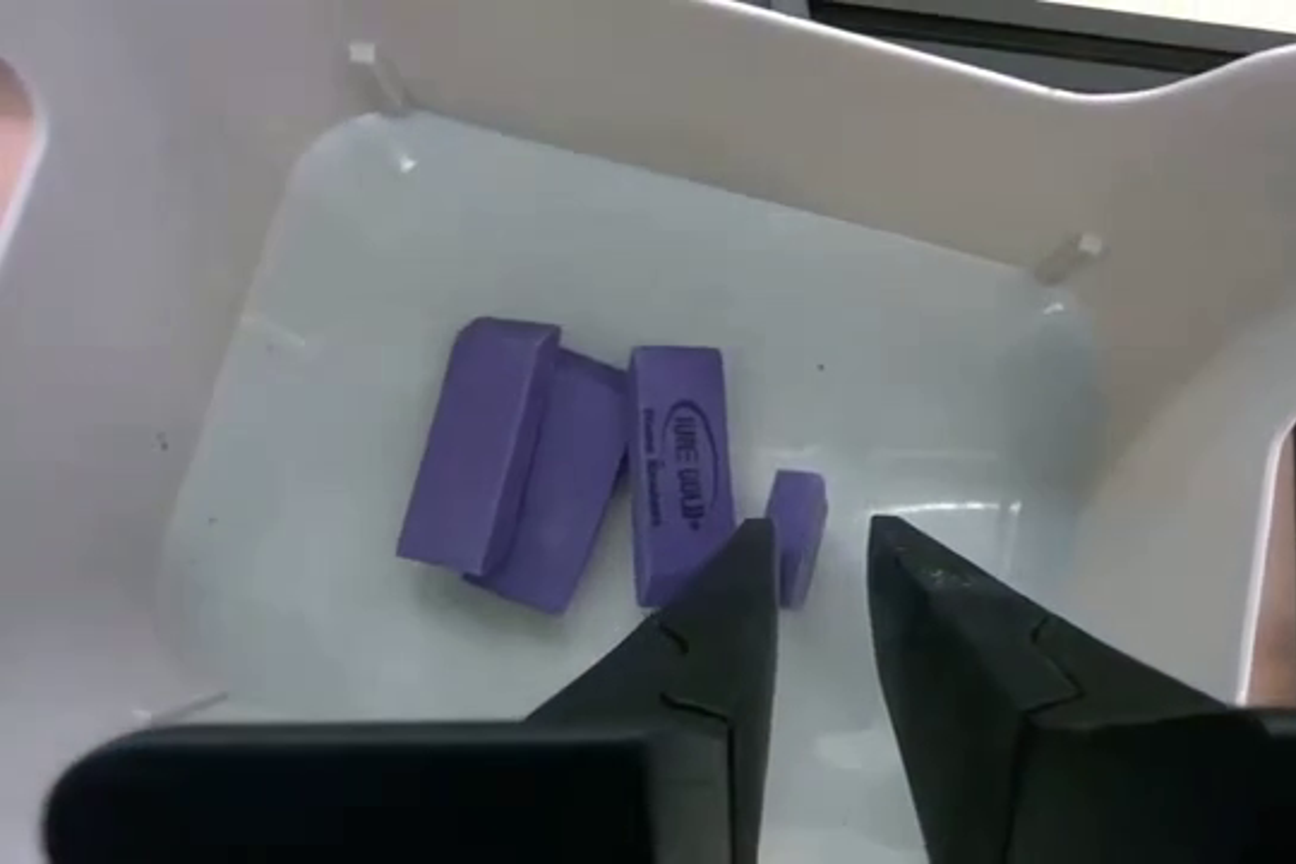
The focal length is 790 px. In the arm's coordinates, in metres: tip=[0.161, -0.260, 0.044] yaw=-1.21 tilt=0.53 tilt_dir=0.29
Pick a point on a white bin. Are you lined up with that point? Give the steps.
White bin: at (1198, 217)
Where the gripper would land: (805, 559)
Offset right in the image ≈ 0.063 m
Offset up in the image ≈ 0.057 m
Image right, in the arm's axes = (cos(yaw), sin(yaw)) = (cos(-1.21), sin(-1.21)) = (0.353, -0.936)
Image up, in the arm's axes = (-sin(yaw), cos(yaw)) = (0.936, 0.353)
Move = offset right × image right + offset up × image up = 0.063 × (0.353, -0.936) + 0.057 × (0.936, 0.353) = (0.076, -0.039) m
Target = tip + move = (0.161, -0.260) + (0.076, -0.039) = (0.237, -0.299) m
Distance to move = √(0.076² + (-0.039)²) = 0.085 m
Lined up (within 0.02 m)? 0.085 ≥ 0.02, so no
